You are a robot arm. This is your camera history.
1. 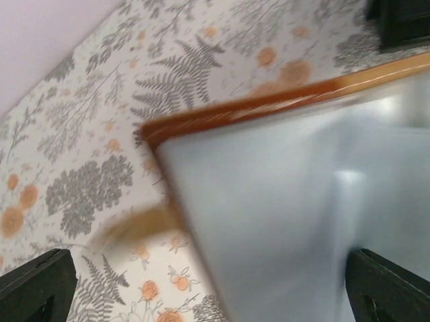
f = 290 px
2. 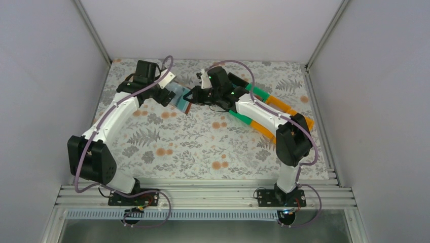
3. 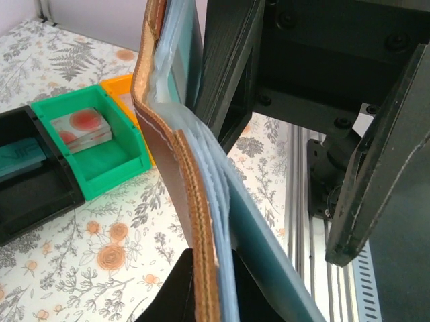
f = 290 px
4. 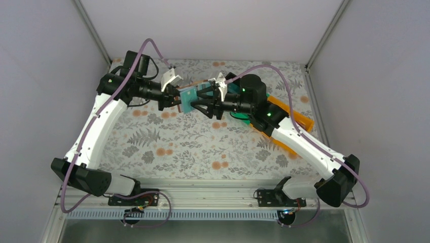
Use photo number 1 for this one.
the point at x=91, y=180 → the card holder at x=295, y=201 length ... 12.4 inches
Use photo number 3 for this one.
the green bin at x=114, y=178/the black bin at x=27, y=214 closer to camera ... the black bin
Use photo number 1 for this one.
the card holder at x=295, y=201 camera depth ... 3.7 inches
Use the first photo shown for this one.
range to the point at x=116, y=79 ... 14.9 inches
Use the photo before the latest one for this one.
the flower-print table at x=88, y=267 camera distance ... 16.0 inches
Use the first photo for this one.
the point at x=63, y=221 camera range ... 13.9 inches
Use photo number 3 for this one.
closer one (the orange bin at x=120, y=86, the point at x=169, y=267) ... the point at x=169, y=267
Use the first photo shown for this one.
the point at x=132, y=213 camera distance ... 13.0 inches
